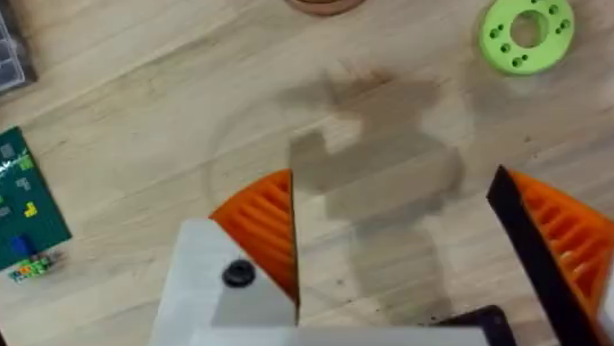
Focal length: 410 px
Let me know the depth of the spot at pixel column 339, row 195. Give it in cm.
47.6cm.

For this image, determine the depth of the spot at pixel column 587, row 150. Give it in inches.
18.0in.

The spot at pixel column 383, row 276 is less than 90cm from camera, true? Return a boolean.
True

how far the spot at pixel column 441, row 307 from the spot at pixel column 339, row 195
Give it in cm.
17.5cm.

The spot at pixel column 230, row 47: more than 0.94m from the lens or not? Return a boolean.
False

